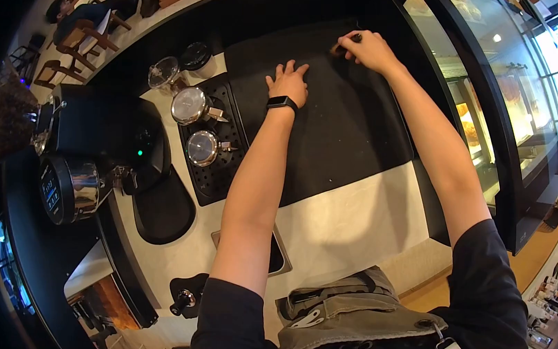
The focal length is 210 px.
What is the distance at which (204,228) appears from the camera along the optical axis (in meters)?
0.53

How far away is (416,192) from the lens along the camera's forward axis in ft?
1.60

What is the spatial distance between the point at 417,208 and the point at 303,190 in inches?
12.71

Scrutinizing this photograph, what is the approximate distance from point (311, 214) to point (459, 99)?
54.8 cm

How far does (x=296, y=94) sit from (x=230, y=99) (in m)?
0.19

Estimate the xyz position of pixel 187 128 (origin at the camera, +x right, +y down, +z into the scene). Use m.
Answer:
(-0.256, -0.126, 0.539)

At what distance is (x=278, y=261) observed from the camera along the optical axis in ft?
1.67

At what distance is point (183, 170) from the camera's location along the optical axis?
0.53m

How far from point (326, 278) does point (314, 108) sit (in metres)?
0.44

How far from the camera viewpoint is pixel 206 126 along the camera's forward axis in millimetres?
537

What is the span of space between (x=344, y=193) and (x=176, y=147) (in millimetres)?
460

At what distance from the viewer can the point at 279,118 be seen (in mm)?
371

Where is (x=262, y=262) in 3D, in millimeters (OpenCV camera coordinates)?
(-25, 120, 272)

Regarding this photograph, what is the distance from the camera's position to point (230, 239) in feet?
0.89

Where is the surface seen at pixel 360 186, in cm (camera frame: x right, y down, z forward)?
(20.3, 2.9, 50.4)

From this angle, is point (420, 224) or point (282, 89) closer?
point (282, 89)

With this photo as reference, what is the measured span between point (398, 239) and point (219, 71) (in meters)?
0.67

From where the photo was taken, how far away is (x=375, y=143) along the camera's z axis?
492mm

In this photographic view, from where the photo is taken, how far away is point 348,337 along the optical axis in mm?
169
